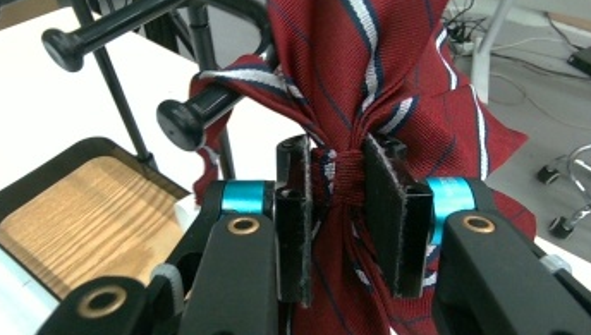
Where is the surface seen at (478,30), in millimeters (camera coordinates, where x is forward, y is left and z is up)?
(1771, -890, 669)

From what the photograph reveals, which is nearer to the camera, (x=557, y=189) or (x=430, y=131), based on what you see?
(x=430, y=131)

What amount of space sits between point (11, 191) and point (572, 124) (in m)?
1.70

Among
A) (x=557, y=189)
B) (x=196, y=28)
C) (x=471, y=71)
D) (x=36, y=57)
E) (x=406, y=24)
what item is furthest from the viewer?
(x=471, y=71)

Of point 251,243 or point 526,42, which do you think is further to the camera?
point 526,42

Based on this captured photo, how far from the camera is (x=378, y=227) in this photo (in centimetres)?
8.8

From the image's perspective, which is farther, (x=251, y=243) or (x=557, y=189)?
(x=557, y=189)

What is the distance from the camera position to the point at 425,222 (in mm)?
75

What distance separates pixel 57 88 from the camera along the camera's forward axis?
0.38m

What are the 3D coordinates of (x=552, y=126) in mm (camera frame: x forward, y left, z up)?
(1382, -967, 156)

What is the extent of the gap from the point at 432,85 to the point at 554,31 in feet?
7.57

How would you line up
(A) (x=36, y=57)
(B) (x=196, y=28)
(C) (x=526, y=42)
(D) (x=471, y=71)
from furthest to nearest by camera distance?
1. (C) (x=526, y=42)
2. (D) (x=471, y=71)
3. (A) (x=36, y=57)
4. (B) (x=196, y=28)

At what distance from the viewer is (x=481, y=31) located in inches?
69.56

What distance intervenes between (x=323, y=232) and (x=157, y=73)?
14.76 inches

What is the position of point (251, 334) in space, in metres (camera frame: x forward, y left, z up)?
(0.048, 0.005, -0.021)

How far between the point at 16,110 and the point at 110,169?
0.14m

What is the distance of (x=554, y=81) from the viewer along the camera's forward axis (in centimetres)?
158.3

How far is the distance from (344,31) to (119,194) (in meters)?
0.25

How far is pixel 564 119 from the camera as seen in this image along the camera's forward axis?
141.6 cm

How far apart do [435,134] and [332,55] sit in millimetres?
35

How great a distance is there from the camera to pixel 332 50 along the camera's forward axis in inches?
3.44

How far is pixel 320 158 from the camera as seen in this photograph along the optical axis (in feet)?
0.32

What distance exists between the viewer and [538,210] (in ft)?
3.68
